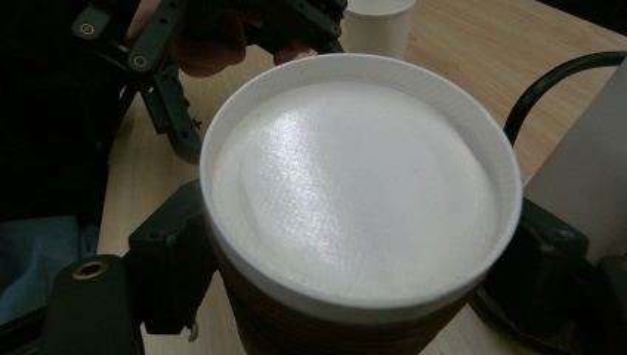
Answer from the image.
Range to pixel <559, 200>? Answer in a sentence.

The distance between the lens and pixel <559, 200> is 14.9 cm.

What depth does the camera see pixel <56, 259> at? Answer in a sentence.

The camera depth at pixel <56, 259> is 25.2 cm.

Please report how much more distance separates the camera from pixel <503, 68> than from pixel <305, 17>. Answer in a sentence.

The range offset of pixel <503, 68> beyond pixel <305, 17> is 18.0 cm.

